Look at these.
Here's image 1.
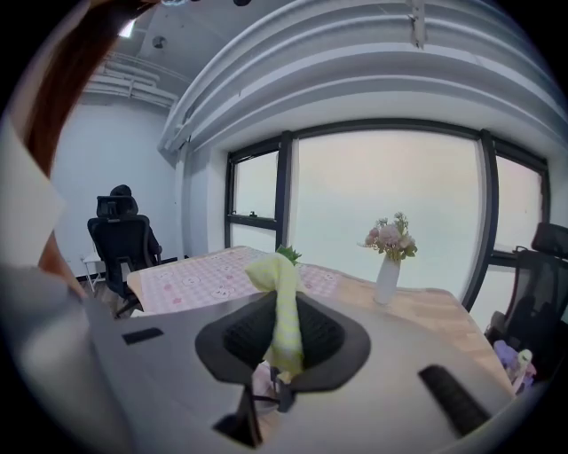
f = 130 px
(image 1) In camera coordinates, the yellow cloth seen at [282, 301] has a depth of 9.6 centimetres.
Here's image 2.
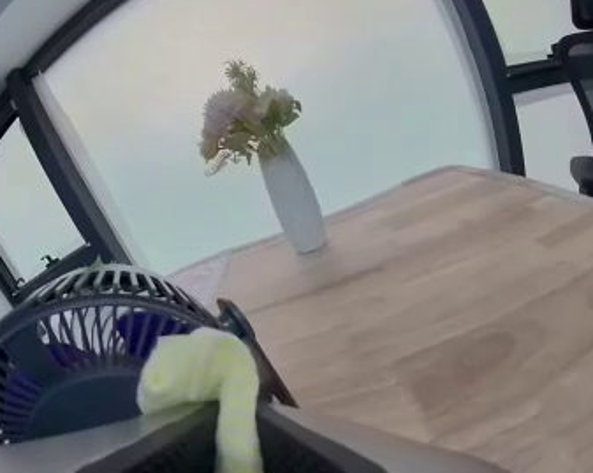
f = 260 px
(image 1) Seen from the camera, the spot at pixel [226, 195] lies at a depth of 166.7 centimetres.
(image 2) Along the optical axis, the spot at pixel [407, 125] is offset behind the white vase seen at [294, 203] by 52.5 centimetres.
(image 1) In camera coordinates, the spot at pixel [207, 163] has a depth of 146.3 centimetres.
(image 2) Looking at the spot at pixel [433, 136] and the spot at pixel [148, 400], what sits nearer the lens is the spot at pixel [148, 400].
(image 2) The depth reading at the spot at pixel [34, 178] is 88.1 centimetres.
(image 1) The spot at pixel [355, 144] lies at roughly 90.2 centimetres from the camera.
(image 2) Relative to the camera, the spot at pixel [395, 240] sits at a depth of 40.8 centimetres.
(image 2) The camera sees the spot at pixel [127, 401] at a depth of 8.3 centimetres.
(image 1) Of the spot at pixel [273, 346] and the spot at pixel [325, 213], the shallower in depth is the spot at pixel [273, 346].
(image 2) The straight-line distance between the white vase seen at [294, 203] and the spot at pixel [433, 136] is 82.6 centimetres.
